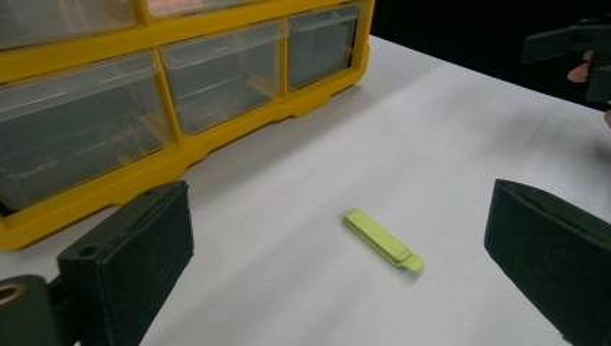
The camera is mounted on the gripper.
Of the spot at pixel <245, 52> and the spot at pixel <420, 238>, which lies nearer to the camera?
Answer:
The spot at pixel <420, 238>.
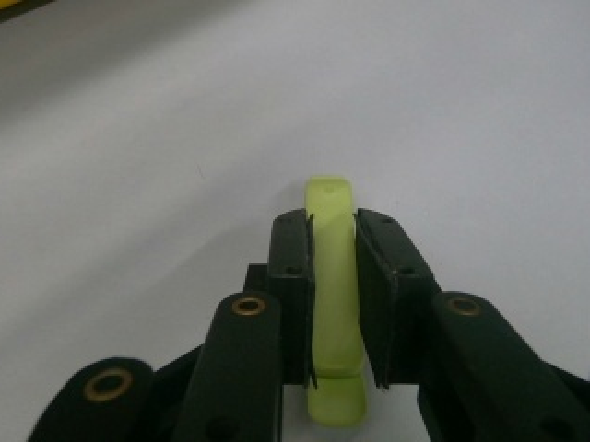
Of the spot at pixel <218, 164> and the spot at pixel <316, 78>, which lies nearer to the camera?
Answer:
The spot at pixel <218, 164>.
